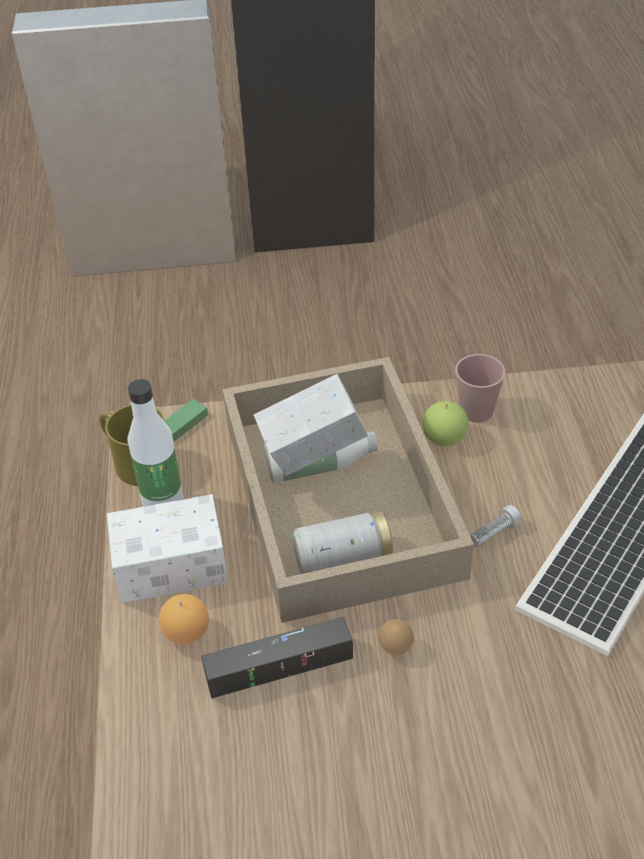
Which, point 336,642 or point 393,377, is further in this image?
point 393,377

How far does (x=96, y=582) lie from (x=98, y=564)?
0.048 meters

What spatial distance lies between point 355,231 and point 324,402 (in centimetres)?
163.0

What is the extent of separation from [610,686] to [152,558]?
597 millimetres

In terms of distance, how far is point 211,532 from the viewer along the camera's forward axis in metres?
1.434

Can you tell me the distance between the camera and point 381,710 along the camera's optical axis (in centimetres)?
132.8

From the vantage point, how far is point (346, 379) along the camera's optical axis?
166.1cm

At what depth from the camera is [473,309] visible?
283.7cm

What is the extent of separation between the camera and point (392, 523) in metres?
1.530

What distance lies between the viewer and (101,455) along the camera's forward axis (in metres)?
2.511

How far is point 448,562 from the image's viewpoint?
1422 millimetres

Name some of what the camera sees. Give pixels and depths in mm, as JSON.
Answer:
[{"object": "jar", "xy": [342, 542], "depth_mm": 1433}, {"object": "ball", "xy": [396, 637], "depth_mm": 1354}]

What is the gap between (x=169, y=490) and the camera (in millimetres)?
1518

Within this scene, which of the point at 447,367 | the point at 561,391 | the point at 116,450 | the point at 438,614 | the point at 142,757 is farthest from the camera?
the point at 447,367

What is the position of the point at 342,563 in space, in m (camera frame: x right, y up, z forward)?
(0.027, -0.177, 1.441)

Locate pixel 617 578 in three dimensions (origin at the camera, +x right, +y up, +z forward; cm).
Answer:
(38.9, -19.6, 143.5)

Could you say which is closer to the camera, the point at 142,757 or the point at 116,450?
the point at 142,757

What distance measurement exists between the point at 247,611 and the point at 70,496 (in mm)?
1096
